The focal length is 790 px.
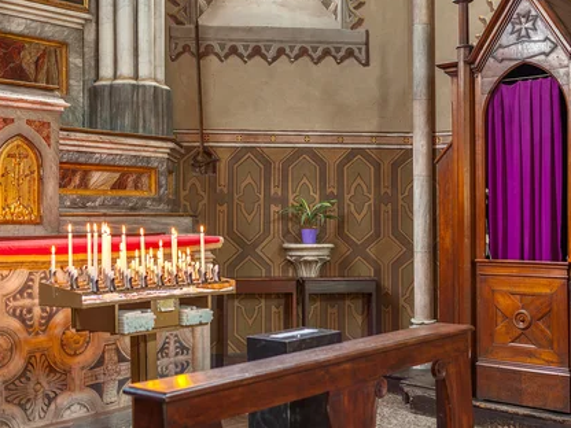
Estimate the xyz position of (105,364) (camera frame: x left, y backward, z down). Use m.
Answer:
(1.11, -4.95, 0.93)

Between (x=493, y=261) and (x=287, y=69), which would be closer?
(x=493, y=261)

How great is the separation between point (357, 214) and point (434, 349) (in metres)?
3.98

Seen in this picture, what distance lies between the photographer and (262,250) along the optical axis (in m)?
7.55

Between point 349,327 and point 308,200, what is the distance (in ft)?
4.19

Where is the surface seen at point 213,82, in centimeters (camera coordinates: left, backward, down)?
(69, -756, -125)

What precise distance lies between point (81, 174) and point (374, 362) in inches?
123

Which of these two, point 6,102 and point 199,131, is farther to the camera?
point 199,131

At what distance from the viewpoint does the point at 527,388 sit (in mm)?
5195

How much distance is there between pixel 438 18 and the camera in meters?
7.20

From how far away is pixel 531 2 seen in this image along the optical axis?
17.3 feet

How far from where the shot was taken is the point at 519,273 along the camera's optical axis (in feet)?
17.4

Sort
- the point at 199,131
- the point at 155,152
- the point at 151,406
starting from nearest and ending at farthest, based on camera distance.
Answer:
the point at 151,406 < the point at 155,152 < the point at 199,131

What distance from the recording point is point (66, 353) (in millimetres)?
4726

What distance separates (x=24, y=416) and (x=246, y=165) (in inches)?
142

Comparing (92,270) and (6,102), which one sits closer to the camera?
(92,270)

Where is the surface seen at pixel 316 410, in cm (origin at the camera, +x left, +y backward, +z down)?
(-15, -371, 92)

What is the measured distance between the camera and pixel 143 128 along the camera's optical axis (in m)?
6.55

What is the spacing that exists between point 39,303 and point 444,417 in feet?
7.14

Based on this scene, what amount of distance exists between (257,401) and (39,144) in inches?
117

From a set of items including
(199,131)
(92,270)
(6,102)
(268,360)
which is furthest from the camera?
(199,131)

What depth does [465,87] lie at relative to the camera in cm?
563

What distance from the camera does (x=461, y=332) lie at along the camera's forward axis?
152 inches
